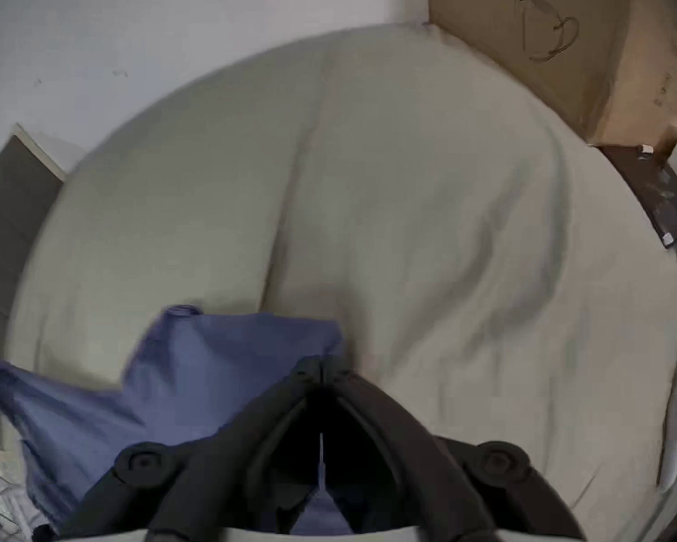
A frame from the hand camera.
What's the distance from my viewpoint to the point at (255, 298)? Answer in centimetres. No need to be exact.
Looks like 19 cm.
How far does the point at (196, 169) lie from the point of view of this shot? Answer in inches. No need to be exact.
It's about 11 in away.
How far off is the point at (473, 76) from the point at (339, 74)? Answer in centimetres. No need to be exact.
They're about 21 cm apart.
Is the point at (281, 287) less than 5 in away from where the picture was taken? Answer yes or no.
No
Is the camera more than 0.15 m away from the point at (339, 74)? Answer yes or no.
Yes
